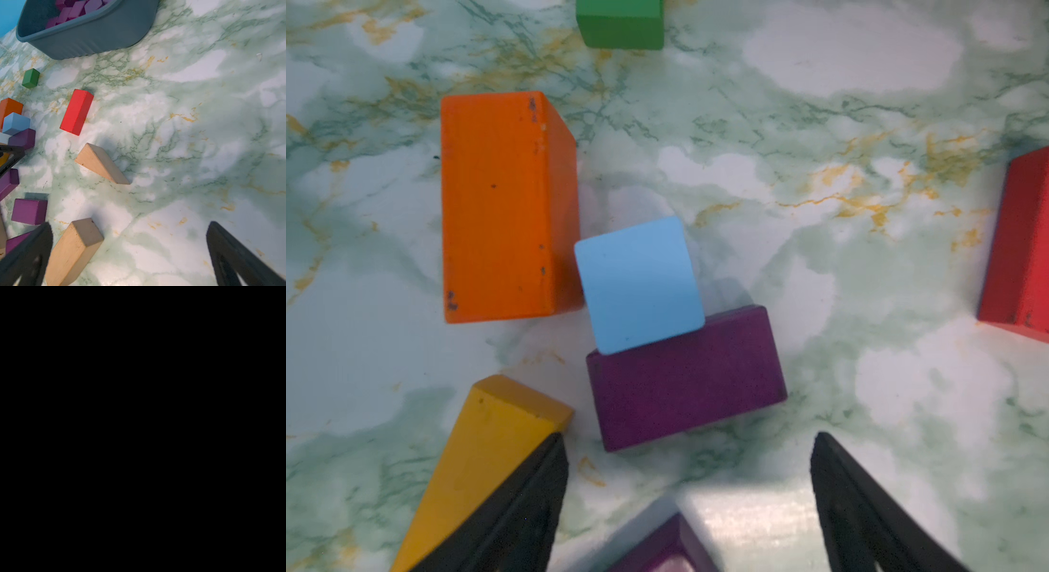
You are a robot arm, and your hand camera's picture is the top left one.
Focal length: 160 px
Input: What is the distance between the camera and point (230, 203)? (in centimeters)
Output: About 14.0 centimeters.
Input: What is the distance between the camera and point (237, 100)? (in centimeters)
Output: About 15.8 centimeters.
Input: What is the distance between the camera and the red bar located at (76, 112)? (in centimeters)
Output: About 21.1 centimeters.
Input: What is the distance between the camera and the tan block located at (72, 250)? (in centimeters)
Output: About 14.6 centimeters.
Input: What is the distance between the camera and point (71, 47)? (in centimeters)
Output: About 22.9 centimeters.
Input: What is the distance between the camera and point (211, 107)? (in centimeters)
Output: About 16.4 centimeters.
